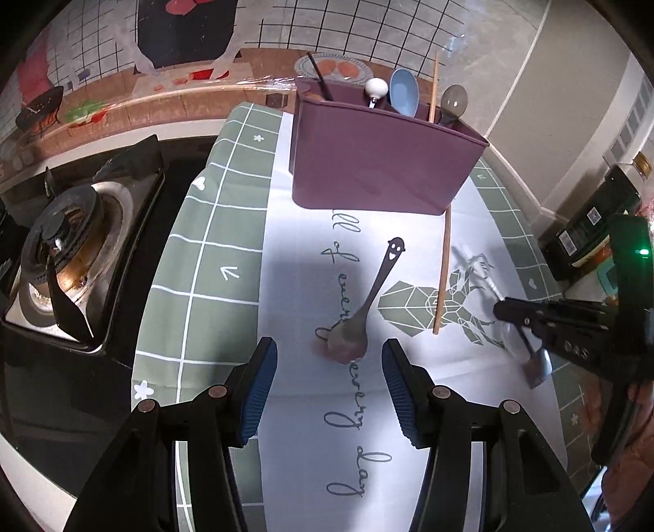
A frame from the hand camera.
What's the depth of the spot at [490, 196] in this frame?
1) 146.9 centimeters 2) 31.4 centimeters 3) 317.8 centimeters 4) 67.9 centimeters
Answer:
2)
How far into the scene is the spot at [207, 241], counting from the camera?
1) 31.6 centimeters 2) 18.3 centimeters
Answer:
2)
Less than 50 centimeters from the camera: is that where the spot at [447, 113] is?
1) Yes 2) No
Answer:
1)
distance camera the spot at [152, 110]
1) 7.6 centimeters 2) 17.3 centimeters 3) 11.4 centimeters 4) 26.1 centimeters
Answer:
4)
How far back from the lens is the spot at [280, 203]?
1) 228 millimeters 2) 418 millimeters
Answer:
1)
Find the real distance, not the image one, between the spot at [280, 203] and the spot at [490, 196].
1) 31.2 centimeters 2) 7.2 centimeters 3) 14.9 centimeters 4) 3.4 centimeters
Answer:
1)
